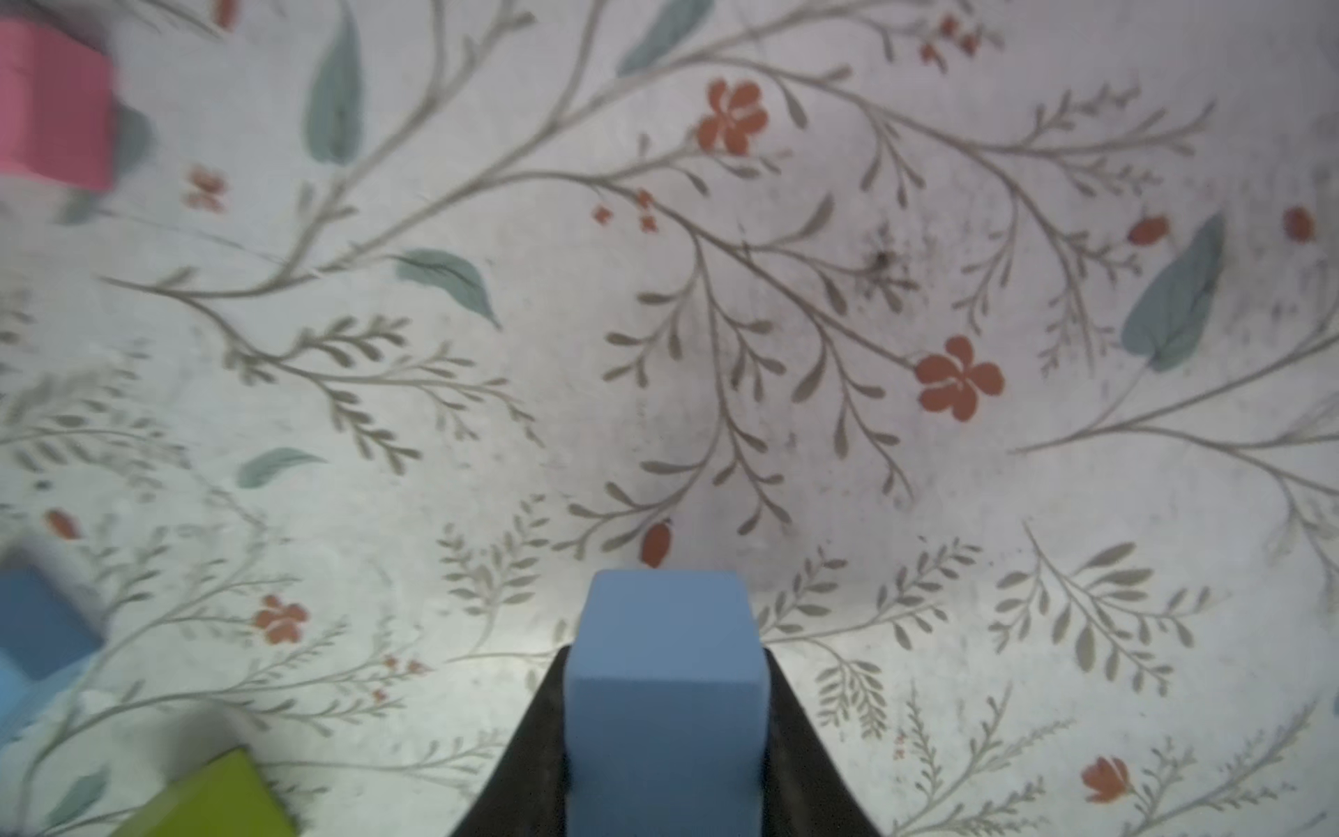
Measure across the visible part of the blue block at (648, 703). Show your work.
Physical size ≈ 3.0 cm
Edge pixels: (564, 703), (768, 703)
Apparent size = 768 - 564 = 204 px
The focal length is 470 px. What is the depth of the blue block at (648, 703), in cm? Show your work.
Depth = focal length × physical size / apparent size = 470 × 3.0 / 204 = 6.9 cm
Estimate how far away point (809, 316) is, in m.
0.110
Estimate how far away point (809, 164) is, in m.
0.106
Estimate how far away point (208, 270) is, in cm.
11.5
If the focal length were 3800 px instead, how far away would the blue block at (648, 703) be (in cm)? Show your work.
Depth = focal length × physical size / apparent size = 3800 × 3.0 / 204 = 55.9 cm
